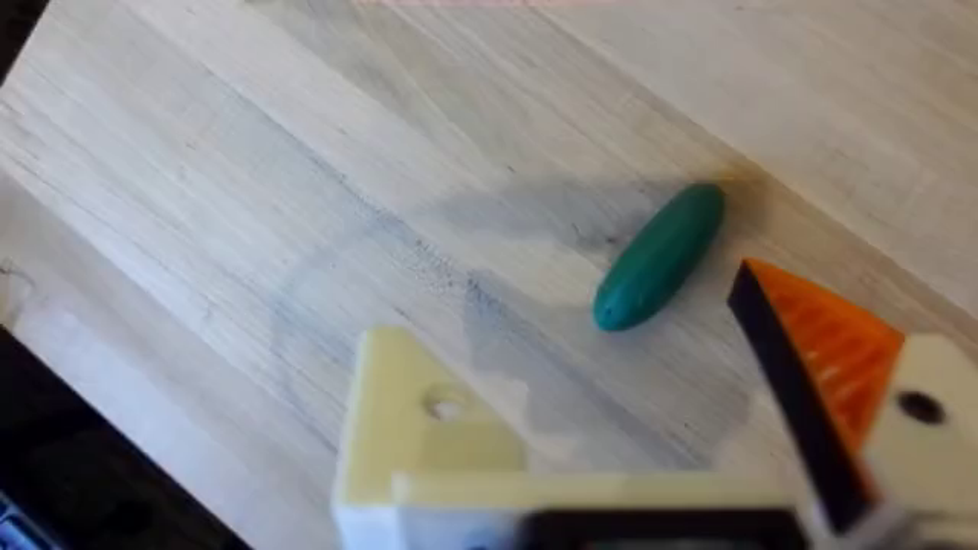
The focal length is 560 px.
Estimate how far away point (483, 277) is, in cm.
32.5
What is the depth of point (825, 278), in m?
0.294
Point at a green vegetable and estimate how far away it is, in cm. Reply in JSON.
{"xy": [660, 254], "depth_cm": 27.3}
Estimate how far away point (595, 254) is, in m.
0.314
